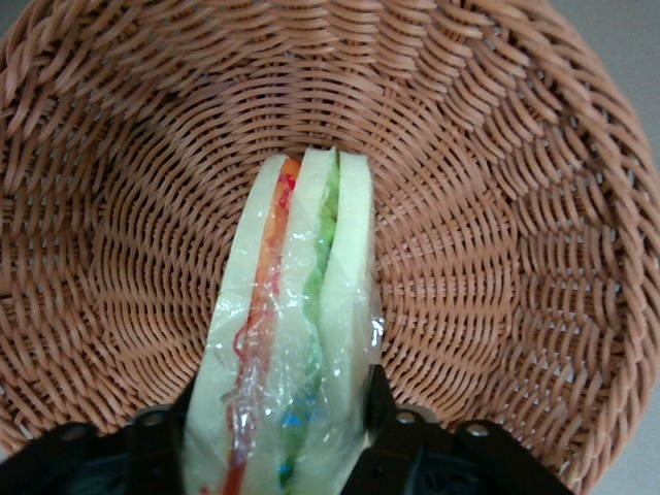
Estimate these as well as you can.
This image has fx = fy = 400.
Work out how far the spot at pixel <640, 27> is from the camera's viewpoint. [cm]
The z-distance from the camera to the spot at pixel <640, 27> is 18.0 centimeters.
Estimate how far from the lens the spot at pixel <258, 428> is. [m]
From where the picture was taken, the spot at pixel <258, 428> is about 0.121 meters away.
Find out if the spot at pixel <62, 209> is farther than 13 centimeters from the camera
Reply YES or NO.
YES
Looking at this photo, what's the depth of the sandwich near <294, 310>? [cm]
The camera is separated from the sandwich near <294, 310> by 13.4 centimeters.
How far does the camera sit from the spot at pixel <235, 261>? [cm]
Seen from the camera, the spot at pixel <235, 261> lies at a depth of 14.5 centimeters.
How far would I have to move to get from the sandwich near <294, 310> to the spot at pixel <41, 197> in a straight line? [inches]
A straight line from the sandwich near <294, 310> to the spot at pixel <41, 197> would be 5.3 inches long.
